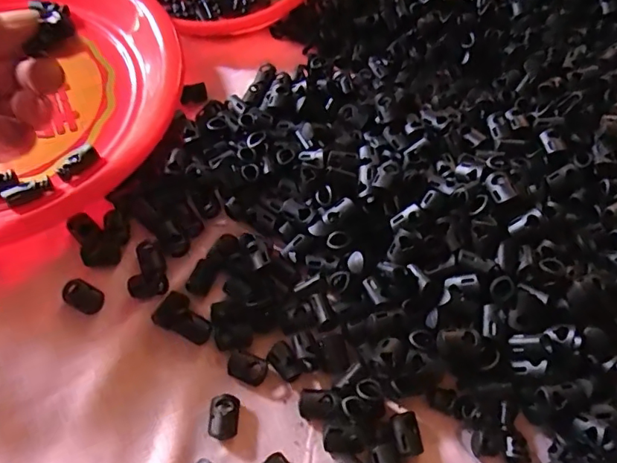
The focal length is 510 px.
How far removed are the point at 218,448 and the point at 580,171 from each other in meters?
0.261

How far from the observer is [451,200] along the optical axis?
0.294 meters

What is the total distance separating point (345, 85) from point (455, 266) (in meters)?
0.150

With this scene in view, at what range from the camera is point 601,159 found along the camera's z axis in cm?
30.6

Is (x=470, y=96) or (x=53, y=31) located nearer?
(x=53, y=31)

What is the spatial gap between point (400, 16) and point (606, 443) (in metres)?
0.309

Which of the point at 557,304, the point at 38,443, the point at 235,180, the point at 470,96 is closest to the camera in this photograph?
the point at 38,443

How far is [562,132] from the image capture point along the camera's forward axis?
0.322 m

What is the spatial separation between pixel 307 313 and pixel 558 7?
31.4 cm

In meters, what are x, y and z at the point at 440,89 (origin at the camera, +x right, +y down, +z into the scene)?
(0.097, -0.103, 0.371)

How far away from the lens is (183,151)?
0.316 meters

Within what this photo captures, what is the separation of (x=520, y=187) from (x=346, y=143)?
10.6 centimetres

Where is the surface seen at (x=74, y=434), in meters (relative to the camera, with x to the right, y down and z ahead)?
(-0.114, 0.098, 0.247)

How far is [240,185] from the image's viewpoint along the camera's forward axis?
11.89 inches

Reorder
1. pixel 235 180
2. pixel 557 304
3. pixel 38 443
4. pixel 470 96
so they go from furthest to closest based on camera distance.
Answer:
pixel 470 96 → pixel 235 180 → pixel 557 304 → pixel 38 443

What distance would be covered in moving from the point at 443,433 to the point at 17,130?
266 mm

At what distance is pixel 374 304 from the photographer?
0.268 m

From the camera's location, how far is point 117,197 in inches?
12.03

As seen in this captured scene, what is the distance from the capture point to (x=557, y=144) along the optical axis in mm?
319

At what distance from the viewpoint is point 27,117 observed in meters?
0.256

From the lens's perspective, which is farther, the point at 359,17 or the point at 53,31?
the point at 359,17

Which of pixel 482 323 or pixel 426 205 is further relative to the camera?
pixel 426 205

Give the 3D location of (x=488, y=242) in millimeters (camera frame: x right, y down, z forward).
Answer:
(98, 6, 276)
